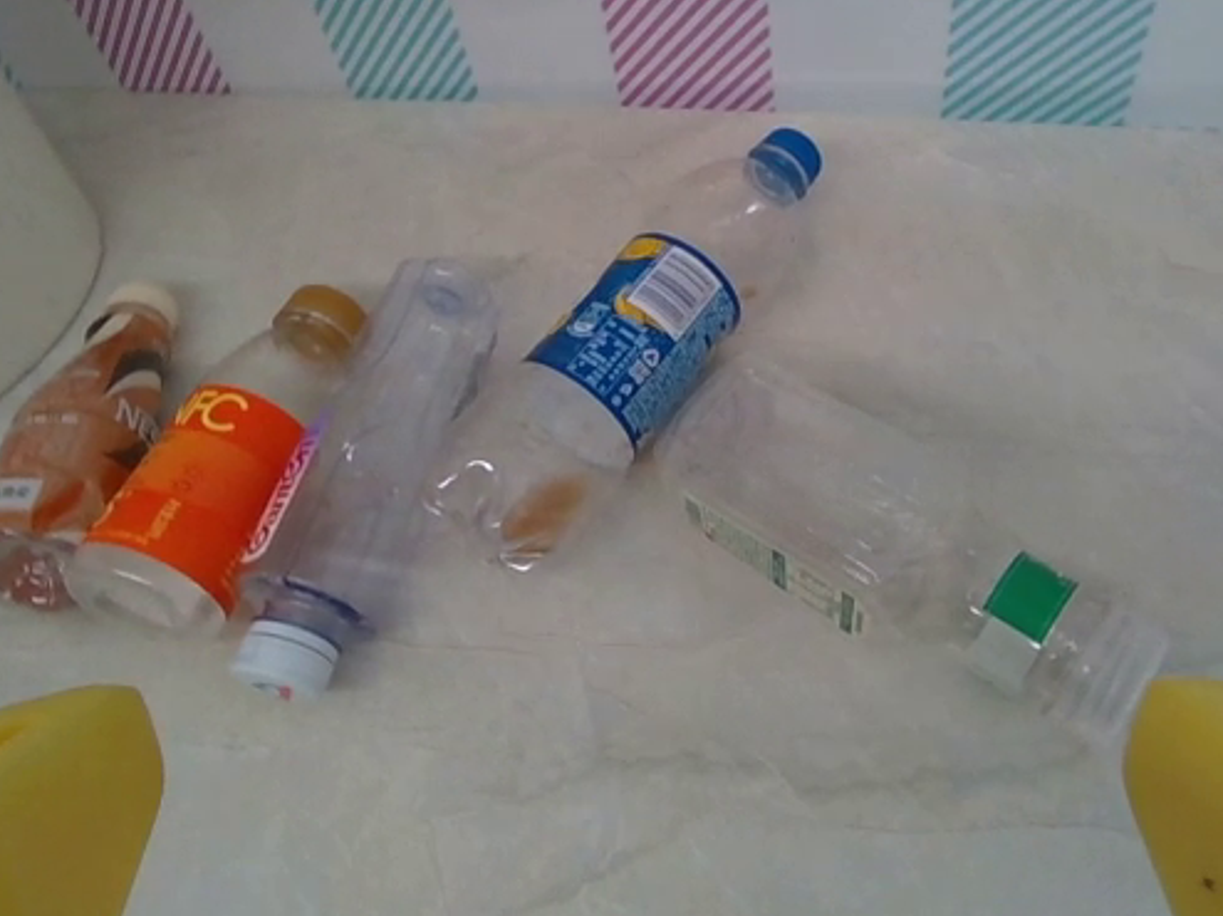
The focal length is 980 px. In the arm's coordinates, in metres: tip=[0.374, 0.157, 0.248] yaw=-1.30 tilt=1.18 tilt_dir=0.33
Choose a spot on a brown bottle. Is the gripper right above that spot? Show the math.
Brown bottle: at (63, 444)
Going straight down, the gripper lands: below the picture
Gap right in the picture: about -0.250 m
Gap up in the picture: about 0.191 m
Picture right, in the arm's axes = (cos(yaw), sin(yaw)) = (cos(-1.30), sin(-1.30)) = (0.267, -0.964)
Picture up, in the arm's axes = (-sin(yaw), cos(yaw)) = (0.964, 0.267)
Move = gap right * picture right + gap up * picture up = -0.250 * (0.267, -0.964) + 0.191 * (0.964, 0.267) = (0.117, 0.292) m
Target = tip + move = (0.374, 0.157) + (0.117, 0.292) = (0.491, 0.449) m
Distance to move = sqrt(0.117^2 + 0.292^2) = 0.315 m
Lined up (within 0.02 m)? 0.315 >= 0.02, so no
